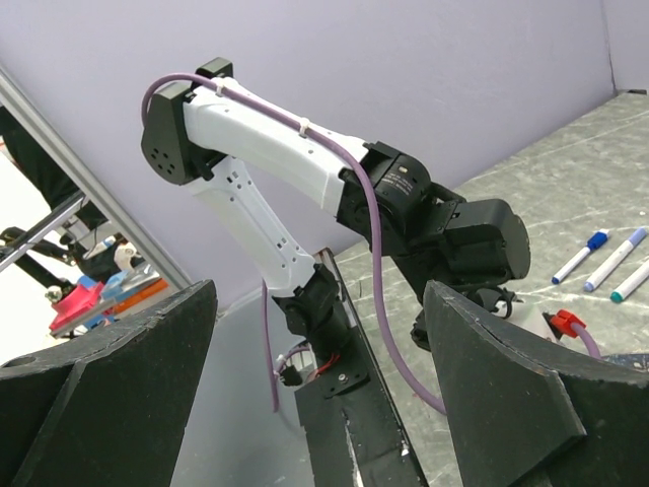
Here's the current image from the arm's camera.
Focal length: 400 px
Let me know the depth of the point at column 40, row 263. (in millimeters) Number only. 1251
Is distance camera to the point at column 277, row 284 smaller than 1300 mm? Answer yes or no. Yes.
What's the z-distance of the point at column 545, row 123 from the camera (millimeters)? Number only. 868
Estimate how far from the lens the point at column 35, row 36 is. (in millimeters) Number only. 614
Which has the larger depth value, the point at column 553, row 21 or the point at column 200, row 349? point at column 553, row 21
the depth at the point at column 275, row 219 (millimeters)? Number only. 521
